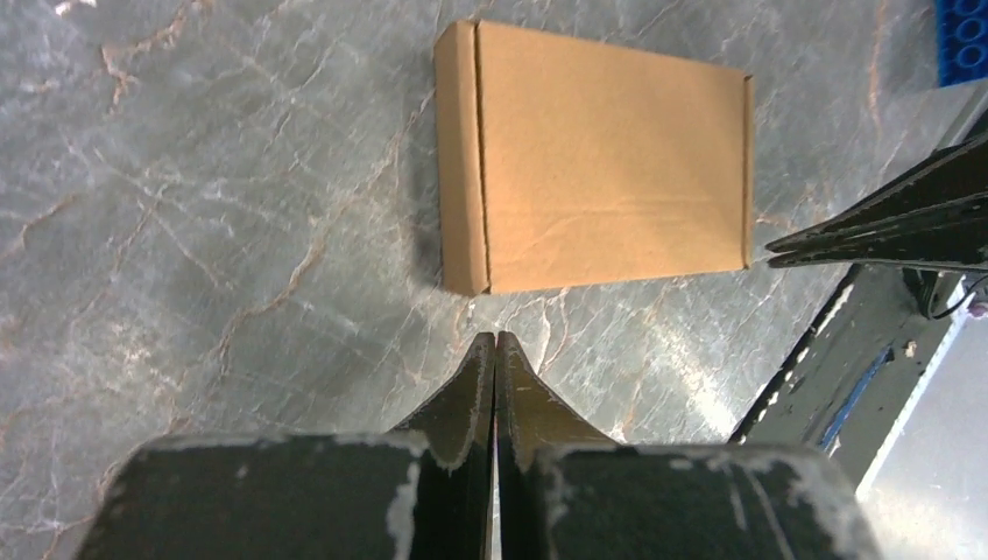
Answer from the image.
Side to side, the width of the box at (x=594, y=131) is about 3 inches.
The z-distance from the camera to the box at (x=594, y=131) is 7 inches.
